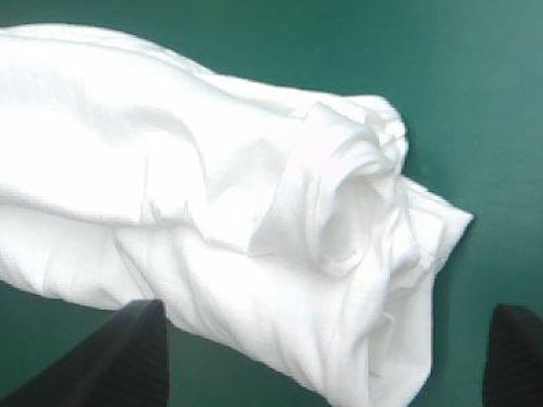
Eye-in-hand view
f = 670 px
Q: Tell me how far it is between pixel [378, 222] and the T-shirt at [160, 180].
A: 7.8 cm
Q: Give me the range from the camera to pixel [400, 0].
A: 25.0 cm
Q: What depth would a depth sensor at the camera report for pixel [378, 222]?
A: 22.1 cm
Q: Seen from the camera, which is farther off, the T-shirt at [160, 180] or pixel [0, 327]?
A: pixel [0, 327]
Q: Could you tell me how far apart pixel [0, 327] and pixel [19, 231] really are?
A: 7.7 cm
